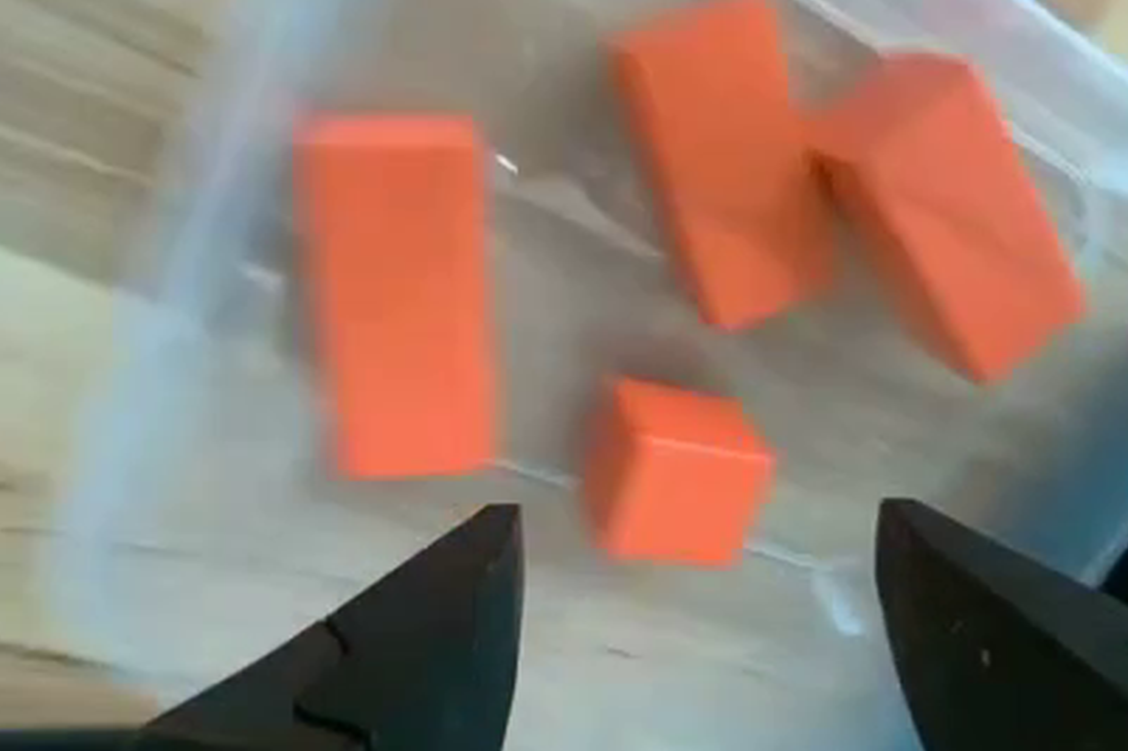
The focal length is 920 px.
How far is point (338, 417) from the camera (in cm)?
16.1
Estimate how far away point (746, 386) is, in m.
0.22
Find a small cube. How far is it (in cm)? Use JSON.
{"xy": [673, 462], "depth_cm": 18.4}
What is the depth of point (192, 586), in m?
0.21
